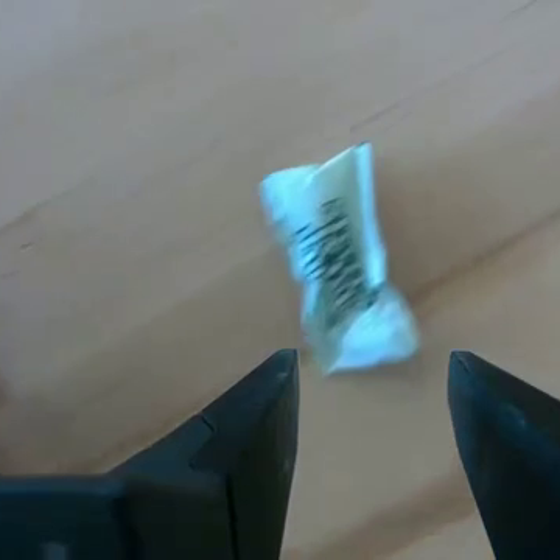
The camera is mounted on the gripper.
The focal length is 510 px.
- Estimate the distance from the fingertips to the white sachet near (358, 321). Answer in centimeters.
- 3.0 centimeters
